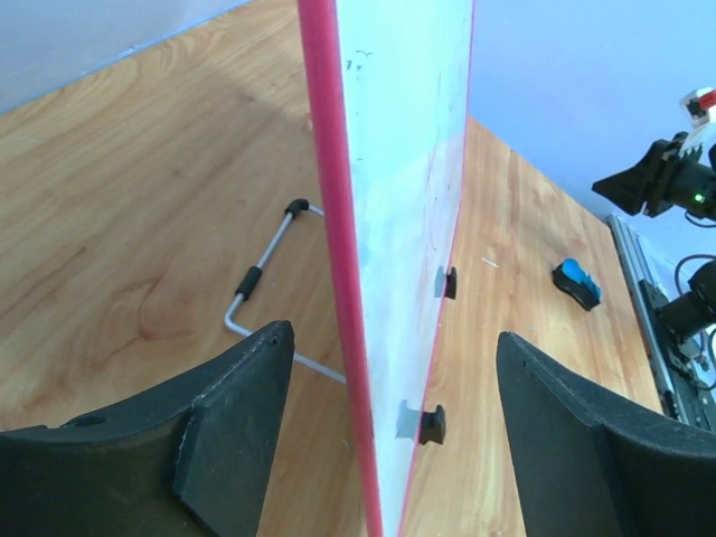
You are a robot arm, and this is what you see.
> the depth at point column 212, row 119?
About 0.442 m.
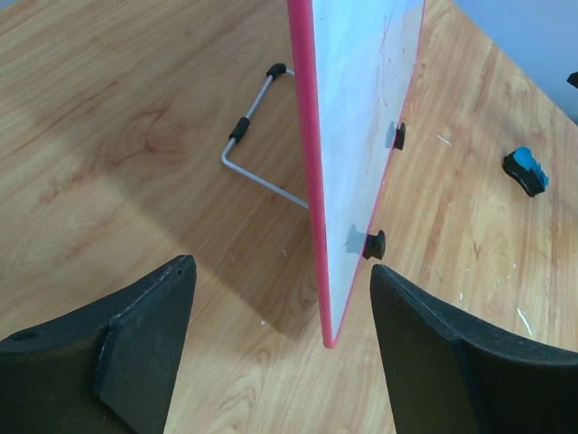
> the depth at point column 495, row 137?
About 0.611 m.
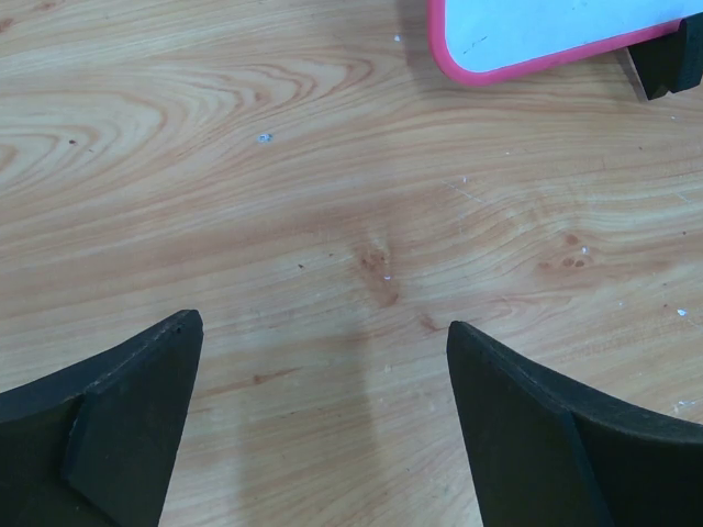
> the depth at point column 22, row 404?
About 0.072 m.
